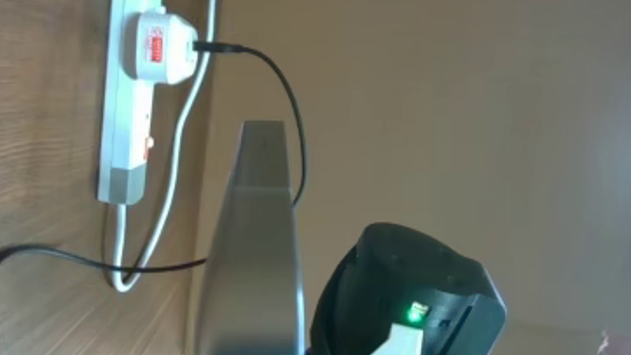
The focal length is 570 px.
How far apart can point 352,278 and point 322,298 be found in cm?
2.2

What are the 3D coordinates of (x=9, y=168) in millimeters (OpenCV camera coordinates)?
(-168, -5, 296)

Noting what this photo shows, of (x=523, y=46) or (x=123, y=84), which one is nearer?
(x=123, y=84)

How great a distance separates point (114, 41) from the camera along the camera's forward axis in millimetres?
407

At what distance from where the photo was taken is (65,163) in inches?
14.30

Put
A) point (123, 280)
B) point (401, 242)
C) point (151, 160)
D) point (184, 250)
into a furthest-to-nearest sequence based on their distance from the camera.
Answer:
point (184, 250) > point (151, 160) > point (123, 280) > point (401, 242)

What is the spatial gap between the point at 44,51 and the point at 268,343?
1.028 feet

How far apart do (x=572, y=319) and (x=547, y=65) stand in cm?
38.7

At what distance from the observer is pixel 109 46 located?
407 millimetres

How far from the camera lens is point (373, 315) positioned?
0.785 feet

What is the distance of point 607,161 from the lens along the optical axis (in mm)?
840

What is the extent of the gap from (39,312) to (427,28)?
61.6cm

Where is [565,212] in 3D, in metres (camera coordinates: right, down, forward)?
(0.360, 0.052, 0.853)

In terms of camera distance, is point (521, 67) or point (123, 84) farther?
point (521, 67)

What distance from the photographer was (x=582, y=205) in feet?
2.80

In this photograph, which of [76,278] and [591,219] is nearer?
[76,278]

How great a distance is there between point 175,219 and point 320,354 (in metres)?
0.49

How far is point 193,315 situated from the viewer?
918mm

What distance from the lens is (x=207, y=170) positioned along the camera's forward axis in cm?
84.6

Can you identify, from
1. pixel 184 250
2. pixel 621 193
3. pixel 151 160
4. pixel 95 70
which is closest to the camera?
pixel 95 70

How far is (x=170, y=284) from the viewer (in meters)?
0.74

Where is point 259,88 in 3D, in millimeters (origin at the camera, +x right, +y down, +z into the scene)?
(-82, -127, 817)
